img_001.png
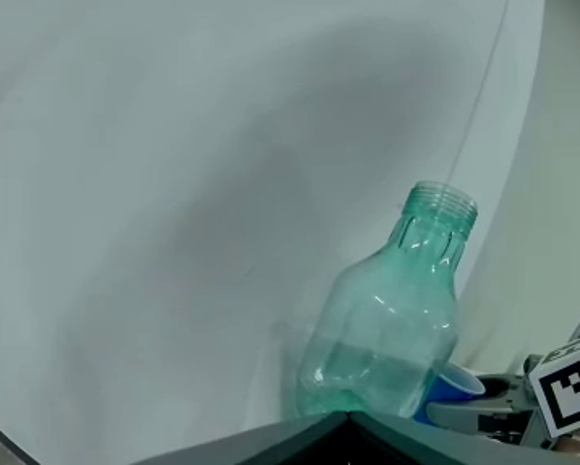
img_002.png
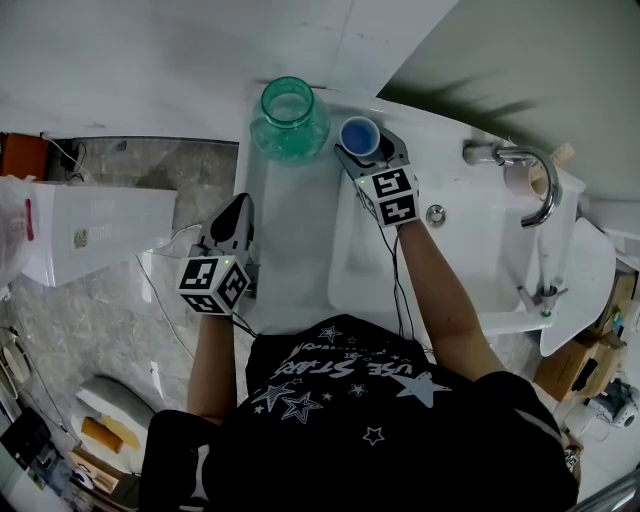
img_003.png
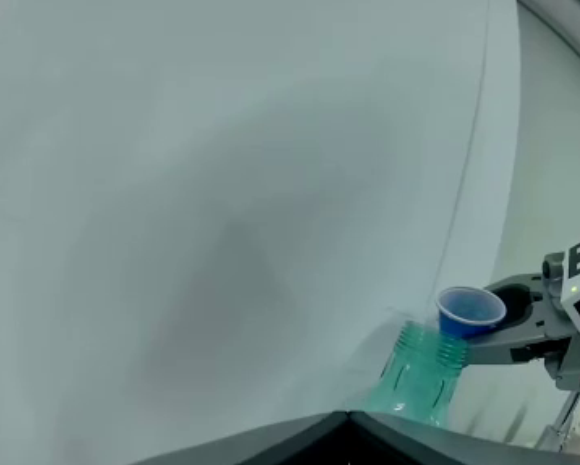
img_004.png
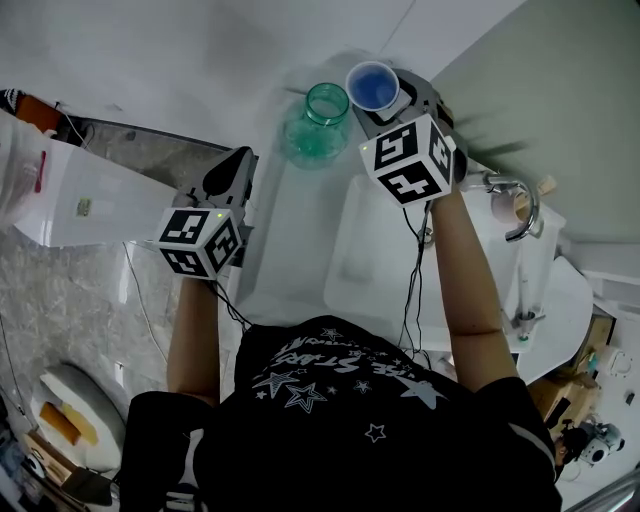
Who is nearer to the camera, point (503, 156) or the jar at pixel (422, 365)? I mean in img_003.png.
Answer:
the jar at pixel (422, 365)
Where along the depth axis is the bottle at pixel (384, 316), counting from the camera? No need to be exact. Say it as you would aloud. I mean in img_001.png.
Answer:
seventeen centimetres
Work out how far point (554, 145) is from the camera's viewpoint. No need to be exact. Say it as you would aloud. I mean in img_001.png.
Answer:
forty-one centimetres
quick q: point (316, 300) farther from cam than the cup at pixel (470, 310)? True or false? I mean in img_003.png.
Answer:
true
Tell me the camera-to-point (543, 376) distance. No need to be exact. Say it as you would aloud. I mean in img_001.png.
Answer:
eleven centimetres
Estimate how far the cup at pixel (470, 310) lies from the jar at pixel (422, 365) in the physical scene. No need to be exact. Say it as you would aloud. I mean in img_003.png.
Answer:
eleven centimetres
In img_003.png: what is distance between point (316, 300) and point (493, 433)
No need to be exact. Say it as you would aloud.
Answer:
sixty centimetres
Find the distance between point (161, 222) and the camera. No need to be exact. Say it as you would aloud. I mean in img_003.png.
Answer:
thirty-two centimetres
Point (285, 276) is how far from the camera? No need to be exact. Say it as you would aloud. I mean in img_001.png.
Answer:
thirty-two centimetres
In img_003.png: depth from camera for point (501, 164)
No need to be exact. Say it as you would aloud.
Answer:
thirty-one centimetres
